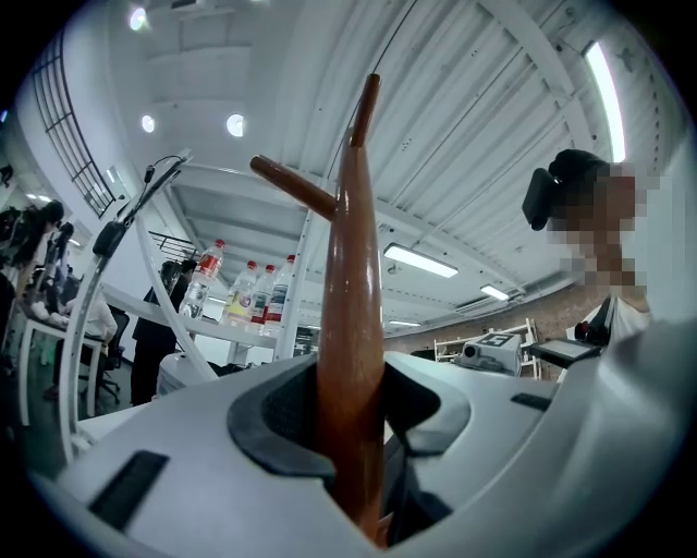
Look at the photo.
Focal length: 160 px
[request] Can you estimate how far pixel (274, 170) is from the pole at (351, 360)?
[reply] about 14.9 cm
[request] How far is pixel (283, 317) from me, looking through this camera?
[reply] about 32.2 cm
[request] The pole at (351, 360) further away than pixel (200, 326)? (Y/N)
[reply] N
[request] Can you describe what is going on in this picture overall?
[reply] A glossy brown wooden piece with two peg-like branches stands upright in the middle of a wide, fisheye view, rising from a grey and black device. Around it is a bright indoor workspace with a white ceiling, shelves holding plastic bottles, and several people. One person on the right has a blurred-out face and is wearing something black on their head.
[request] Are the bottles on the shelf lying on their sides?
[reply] No, the bottles are standing upright.
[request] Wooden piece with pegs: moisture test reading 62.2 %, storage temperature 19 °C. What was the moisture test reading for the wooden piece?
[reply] 62.2 %
